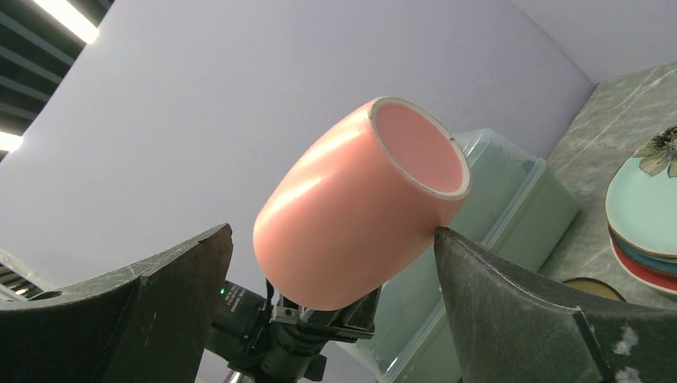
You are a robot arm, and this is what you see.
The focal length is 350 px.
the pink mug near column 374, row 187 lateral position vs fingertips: 0.7 inches right
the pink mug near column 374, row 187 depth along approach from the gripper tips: 0.2 inches
